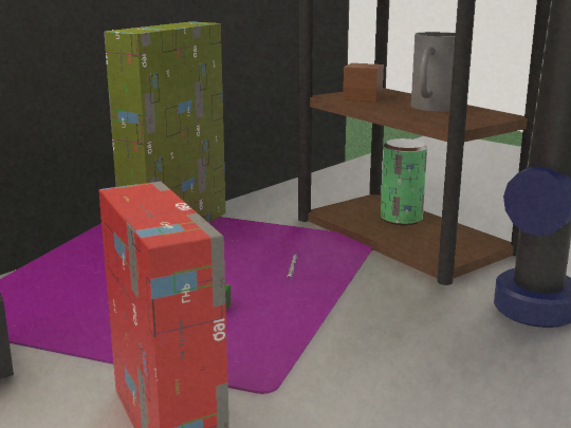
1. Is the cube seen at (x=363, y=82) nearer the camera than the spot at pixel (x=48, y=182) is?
Yep.
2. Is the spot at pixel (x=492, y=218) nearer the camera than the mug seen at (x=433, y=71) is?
Nope.
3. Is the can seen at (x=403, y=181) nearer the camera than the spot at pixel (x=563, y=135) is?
Nope.
